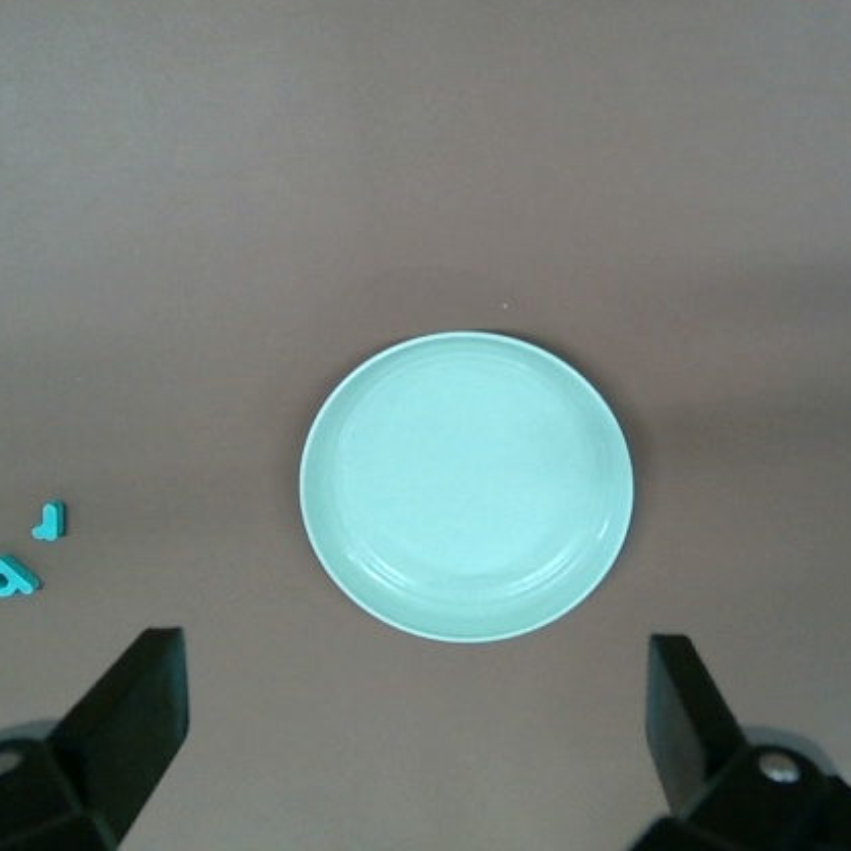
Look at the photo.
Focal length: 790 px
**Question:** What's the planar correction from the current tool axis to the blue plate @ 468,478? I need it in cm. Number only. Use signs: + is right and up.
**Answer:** [0.9, -4.9]

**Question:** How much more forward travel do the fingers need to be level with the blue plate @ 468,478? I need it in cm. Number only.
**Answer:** 32.3

